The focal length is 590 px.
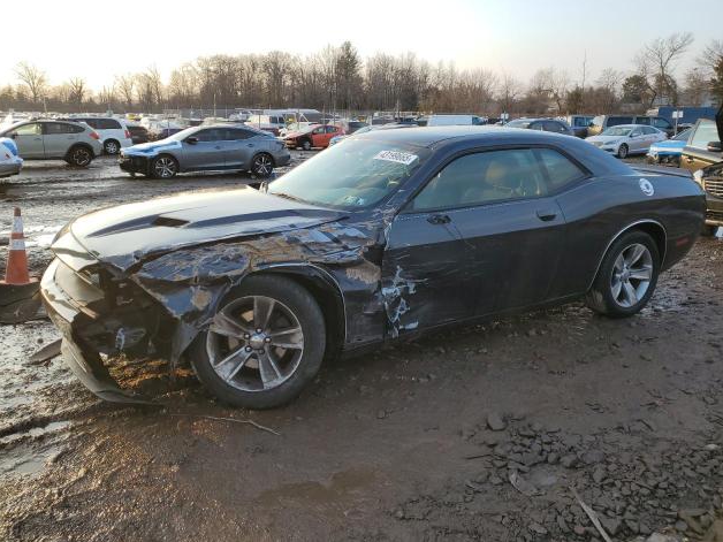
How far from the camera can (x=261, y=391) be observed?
11.0ft

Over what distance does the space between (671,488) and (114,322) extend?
2.88 metres

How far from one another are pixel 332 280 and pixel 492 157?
1.65 meters

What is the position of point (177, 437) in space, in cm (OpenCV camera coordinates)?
(-96, 87, 311)

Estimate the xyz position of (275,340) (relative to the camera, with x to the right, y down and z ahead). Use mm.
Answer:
(-486, 391, 3366)

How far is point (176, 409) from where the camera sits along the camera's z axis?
3391 mm

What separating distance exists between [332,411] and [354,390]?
0.96 feet

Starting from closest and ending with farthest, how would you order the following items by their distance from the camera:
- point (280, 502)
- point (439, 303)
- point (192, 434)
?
point (280, 502), point (192, 434), point (439, 303)

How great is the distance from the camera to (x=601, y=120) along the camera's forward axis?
3364cm

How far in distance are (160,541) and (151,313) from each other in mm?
1203

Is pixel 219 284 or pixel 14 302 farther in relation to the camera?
pixel 14 302

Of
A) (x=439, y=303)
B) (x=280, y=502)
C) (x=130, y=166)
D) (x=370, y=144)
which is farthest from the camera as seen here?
(x=130, y=166)

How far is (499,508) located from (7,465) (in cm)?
234

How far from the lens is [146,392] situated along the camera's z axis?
3550 mm

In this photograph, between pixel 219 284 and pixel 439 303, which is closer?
pixel 219 284

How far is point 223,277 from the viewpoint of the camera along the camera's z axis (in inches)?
122

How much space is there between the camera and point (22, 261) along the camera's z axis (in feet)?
18.6

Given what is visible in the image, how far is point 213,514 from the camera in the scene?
2556 mm

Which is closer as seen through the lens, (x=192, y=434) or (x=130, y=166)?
(x=192, y=434)

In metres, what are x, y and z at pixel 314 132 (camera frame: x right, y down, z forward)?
(-2.29, -6.79, 29.16)

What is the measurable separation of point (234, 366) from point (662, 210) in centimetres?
379

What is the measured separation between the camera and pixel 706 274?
6.73 metres

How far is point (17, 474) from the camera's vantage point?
2.81m
